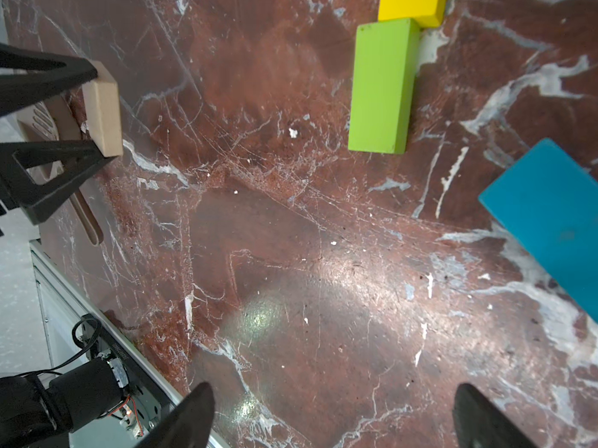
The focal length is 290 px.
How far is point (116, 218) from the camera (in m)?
0.314
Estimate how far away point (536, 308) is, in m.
0.125
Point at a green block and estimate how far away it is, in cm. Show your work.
Pixel: (386, 41)
Opposite edges: (353, 82), (412, 86)
Apparent size = √((412 - 353)² + (86 - 82)²) = 59 px
Actual size ≈ 2.7 cm
Distance = focal length × actual size / apparent size = 290 × 2.7 / 59 = 13.3 cm
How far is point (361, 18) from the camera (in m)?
0.139
